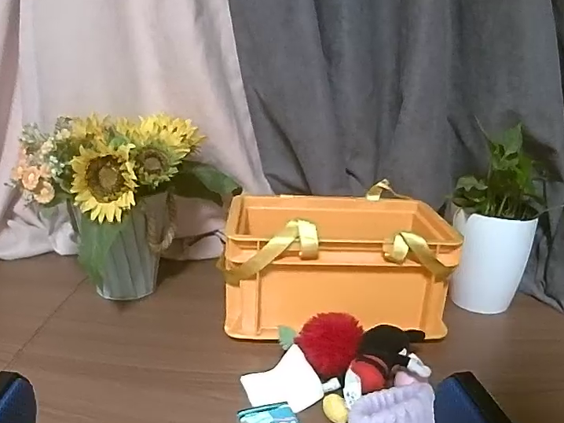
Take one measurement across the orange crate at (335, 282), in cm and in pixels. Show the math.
Actual span ≈ 28.4 cm
Edge pixels: (220, 268), (456, 267)
Span in pixels = √((456 − 220)² + (268 − 267)²) = 236 px
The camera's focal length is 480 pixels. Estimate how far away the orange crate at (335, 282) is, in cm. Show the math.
Distance = focal length × actual span / span in pixels = 480 × 28.4 / 236 = 57.8 cm
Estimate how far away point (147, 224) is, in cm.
65.4
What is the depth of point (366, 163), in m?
0.768
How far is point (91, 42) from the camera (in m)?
0.695
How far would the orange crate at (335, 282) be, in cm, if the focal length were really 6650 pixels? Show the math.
Distance = focal length × actual span / span in pixels = 6650 × 28.4 / 236 = 800.3 cm
